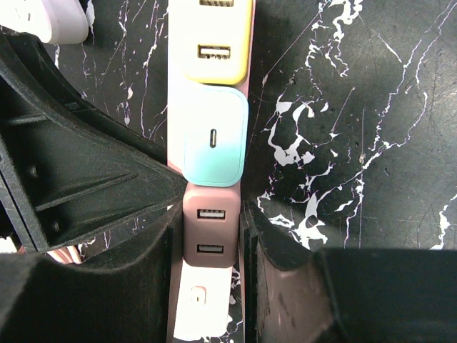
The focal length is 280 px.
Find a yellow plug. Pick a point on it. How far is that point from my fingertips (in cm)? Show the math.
Where the fingertips would meet: pixel (213, 205), depth ~ 14.9 cm
Yellow plug: pixel (215, 35), depth ~ 10.4 cm
Forward = object depth - fingertip depth = 10.4 - 14.9 = -4.5 cm
Right of the fingertips ~ 0.3 cm
Down from the fingertips ~ -6.8 cm
Distance = sqrt(forward**2 + right**2 + down**2) = sqrt((-4.5)**2 + 0.3**2 + (-6.8)**2) = 8.2 cm
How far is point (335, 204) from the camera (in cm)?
16.9
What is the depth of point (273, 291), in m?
0.063
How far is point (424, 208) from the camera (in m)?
0.148
